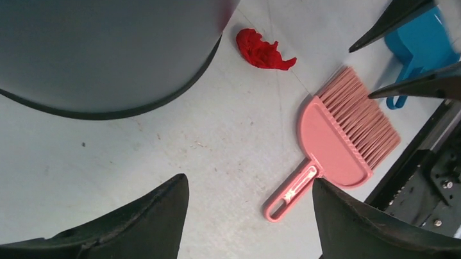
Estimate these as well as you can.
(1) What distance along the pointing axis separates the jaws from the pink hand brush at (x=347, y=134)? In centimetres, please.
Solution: 14.0 centimetres
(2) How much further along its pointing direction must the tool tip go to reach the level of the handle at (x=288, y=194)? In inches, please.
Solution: 2.9 inches
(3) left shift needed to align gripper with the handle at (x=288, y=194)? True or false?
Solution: false
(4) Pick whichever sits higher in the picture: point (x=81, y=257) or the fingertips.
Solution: the fingertips
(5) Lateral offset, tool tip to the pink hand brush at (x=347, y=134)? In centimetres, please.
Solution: 11.5 centimetres right
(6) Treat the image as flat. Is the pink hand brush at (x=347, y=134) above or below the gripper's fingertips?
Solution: above
